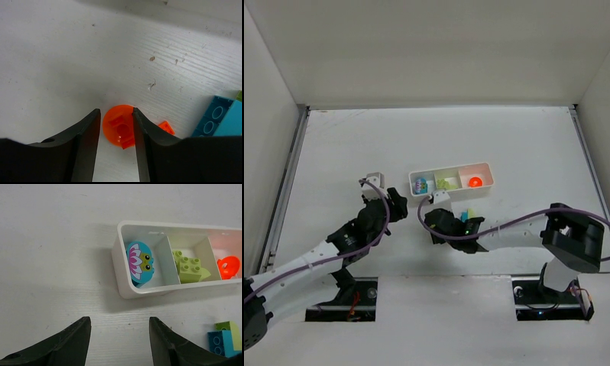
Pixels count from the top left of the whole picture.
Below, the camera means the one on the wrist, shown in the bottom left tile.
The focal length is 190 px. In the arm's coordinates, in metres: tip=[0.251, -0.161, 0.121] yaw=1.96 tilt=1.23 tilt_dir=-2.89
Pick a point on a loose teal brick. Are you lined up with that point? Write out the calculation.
Loose teal brick: pixel (219, 343)
Going straight down, the gripper lands at: (93, 337)
Error right in the image ≈ 0.198 m
Error up in the image ≈ -0.003 m
Image right, in the arm's axes = (cos(yaw), sin(yaw)) = (cos(1.96), sin(1.96)) = (-0.379, 0.925)
Image up, in the arm's axes = (-sin(yaw), cos(yaw)) = (-0.925, -0.379)
Move = error right × image right + error up × image up = 0.198 × (-0.379, 0.925) + (-0.003) × (-0.925, -0.379) = (-0.072, 0.184) m
New position = tip + move = (0.251, -0.161) + (-0.072, 0.184) = (0.179, 0.023) m
Distance to move = √((-0.072)² + 0.184²) = 0.198 m
Lined up (within 0.02 m)? 0.198 ≥ 0.02, so no
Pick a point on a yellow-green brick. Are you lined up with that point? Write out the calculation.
Yellow-green brick: pixel (232, 332)
Going straight down, the gripper lands at: (93, 337)
Error right in the image ≈ 0.218 m
Error up in the image ≈ 0.014 m
Image right, in the arm's axes = (cos(yaw), sin(yaw)) = (cos(1.96), sin(1.96)) = (-0.379, 0.925)
Image up, in the arm's axes = (-sin(yaw), cos(yaw)) = (-0.925, -0.379)
Move = error right × image right + error up × image up = 0.218 × (-0.379, 0.925) + 0.014 × (-0.925, -0.379) = (-0.096, 0.196) m
New position = tip + move = (0.251, -0.161) + (-0.096, 0.196) = (0.155, 0.035) m
Distance to move = √((-0.096)² + 0.196²) = 0.218 m
Lined up (within 0.02 m)? 0.218 ≥ 0.02, so no
